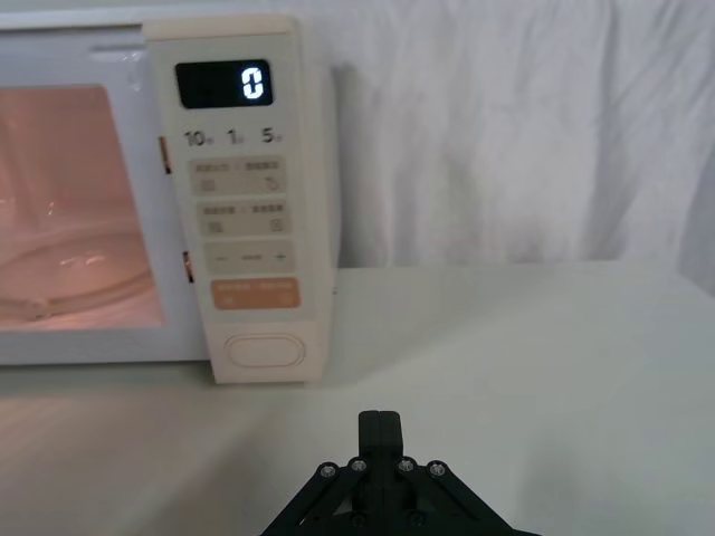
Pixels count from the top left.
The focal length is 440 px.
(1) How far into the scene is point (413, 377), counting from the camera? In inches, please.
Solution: 13.6 in
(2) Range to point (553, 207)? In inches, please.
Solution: 22.9 in
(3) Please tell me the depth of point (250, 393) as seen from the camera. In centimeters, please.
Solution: 33.5 cm
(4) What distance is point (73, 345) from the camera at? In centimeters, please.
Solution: 34.0 cm
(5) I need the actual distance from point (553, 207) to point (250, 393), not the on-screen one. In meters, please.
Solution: 0.458 m
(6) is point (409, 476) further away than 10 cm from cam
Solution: Yes
